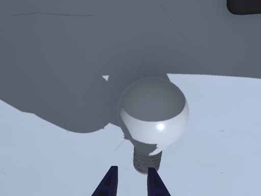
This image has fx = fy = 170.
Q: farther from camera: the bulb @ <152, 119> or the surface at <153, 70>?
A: The surface at <153, 70>, it's more distant.
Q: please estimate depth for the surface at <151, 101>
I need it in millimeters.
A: It's about 110 mm away.
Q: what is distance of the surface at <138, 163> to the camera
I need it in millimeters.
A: That's 151 mm.
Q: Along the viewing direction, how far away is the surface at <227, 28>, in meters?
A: I'd estimate 0.130 m.
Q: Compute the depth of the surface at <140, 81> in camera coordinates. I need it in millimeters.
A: Around 123 mm.
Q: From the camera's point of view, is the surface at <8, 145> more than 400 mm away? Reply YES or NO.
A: NO
